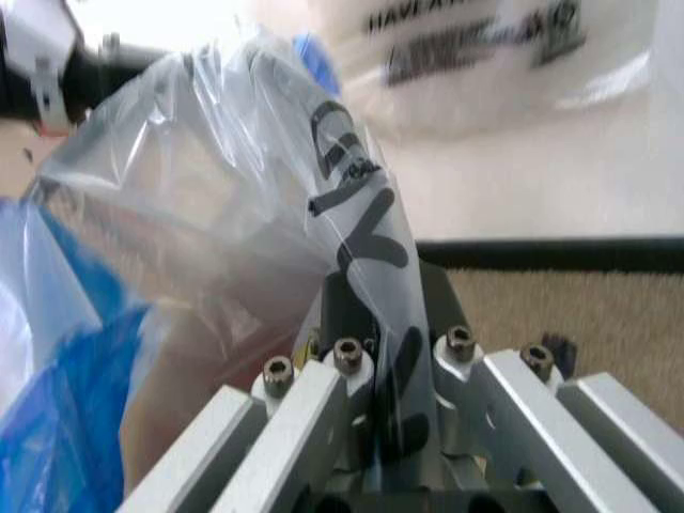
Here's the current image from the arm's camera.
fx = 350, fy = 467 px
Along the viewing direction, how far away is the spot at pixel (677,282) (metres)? ~0.441 metres.
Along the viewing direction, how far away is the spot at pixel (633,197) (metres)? ~0.411 metres.
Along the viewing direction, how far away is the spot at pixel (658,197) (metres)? ~0.400 metres.
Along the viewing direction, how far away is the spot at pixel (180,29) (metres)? ~0.515 metres.
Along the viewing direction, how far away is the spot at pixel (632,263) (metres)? ~0.460 metres.
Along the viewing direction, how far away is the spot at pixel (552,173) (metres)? ~0.431 metres.
